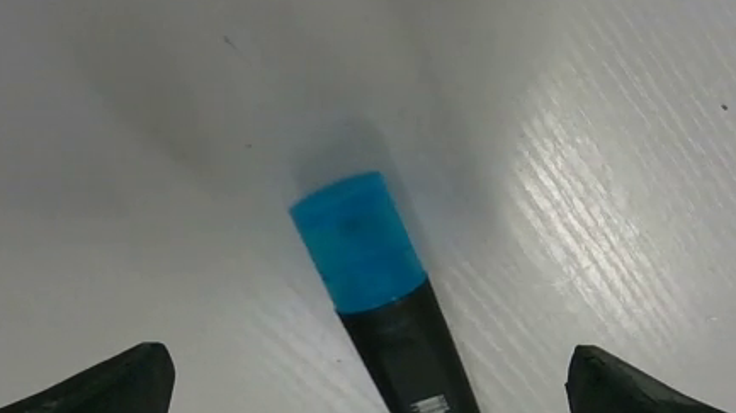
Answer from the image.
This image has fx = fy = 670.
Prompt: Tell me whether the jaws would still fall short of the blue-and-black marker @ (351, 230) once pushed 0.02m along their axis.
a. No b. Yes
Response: b. Yes

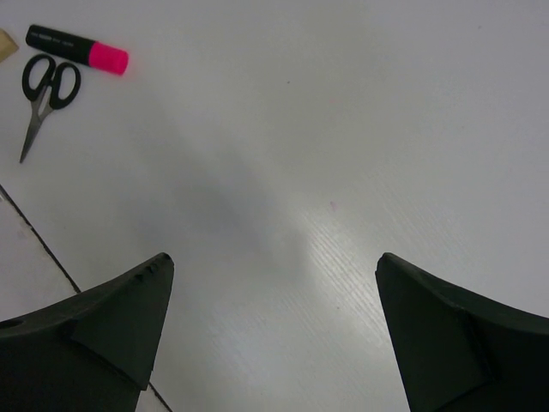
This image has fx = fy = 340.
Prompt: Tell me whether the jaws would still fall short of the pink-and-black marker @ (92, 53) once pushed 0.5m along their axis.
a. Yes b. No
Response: b. No

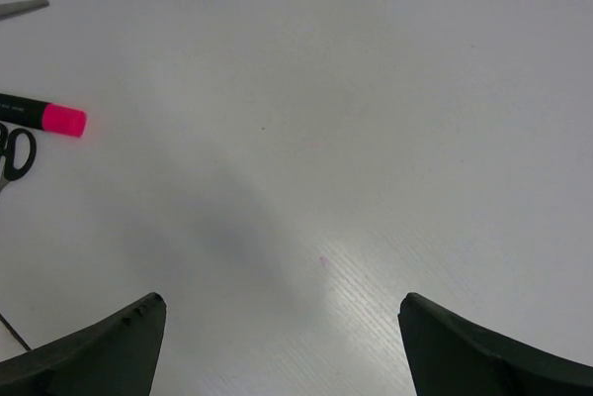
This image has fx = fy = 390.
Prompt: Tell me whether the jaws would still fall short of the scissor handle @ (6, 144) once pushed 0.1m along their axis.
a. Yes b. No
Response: a. Yes

